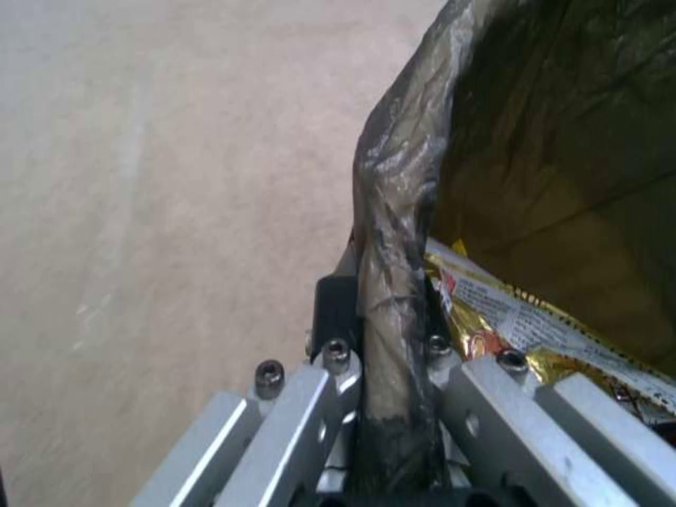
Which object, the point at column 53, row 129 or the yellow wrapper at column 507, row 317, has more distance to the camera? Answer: The point at column 53, row 129 is further.
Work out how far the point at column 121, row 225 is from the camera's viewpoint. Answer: Depth: 59.3 cm.
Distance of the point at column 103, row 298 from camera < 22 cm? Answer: no
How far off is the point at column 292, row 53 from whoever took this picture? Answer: Estimated at 88.0 cm.
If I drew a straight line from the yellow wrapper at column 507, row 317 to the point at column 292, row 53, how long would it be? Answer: Roughly 77.5 cm in a straight line.
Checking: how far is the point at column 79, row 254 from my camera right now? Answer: Roughly 55.8 cm from the viewpoint.
